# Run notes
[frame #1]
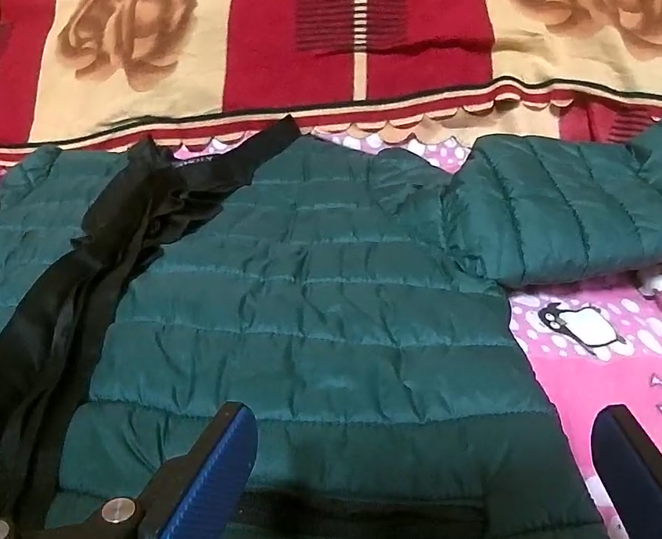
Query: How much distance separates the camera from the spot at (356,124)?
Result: Around 46.7 centimetres.
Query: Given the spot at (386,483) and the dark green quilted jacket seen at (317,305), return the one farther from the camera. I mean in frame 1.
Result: I think the dark green quilted jacket seen at (317,305).
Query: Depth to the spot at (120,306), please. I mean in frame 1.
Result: 23.1 centimetres, roughly.
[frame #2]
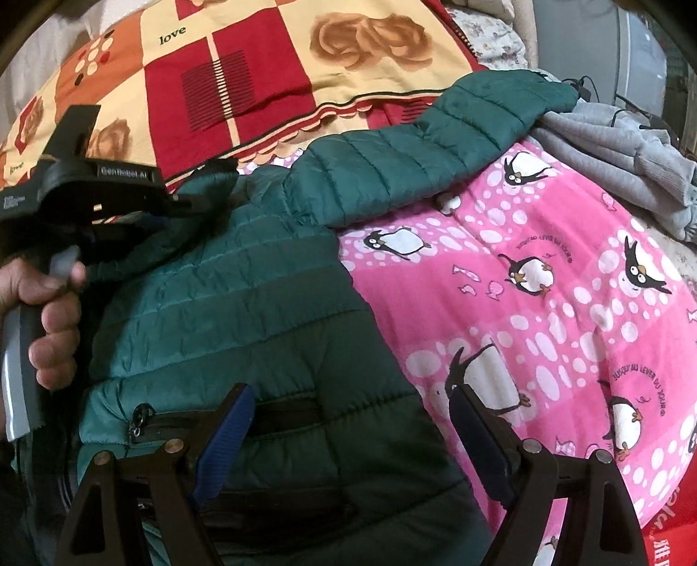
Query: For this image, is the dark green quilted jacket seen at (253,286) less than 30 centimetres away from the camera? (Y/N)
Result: Y
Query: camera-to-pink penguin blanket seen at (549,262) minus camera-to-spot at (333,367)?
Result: It's 6.2 centimetres farther away.
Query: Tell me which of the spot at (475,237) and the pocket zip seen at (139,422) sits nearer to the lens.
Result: The pocket zip seen at (139,422) is closer.
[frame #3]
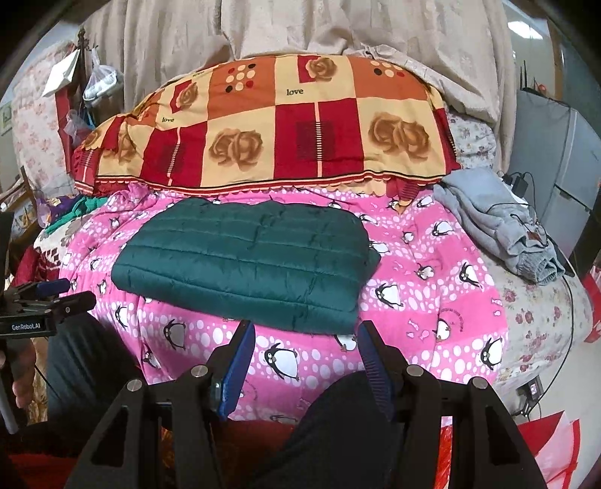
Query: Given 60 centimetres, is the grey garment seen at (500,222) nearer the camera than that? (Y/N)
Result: Y
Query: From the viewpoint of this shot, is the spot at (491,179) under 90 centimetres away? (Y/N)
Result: Y
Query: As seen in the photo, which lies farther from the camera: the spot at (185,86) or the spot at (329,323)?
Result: The more distant is the spot at (185,86).
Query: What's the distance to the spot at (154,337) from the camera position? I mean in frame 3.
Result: The spot at (154,337) sits about 35.5 centimetres away.
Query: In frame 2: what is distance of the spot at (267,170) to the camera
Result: About 35.3 centimetres.
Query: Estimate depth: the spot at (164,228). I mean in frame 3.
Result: Somewhere near 38.9 centimetres.
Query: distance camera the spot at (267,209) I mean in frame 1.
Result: Its depth is about 35.0 centimetres.
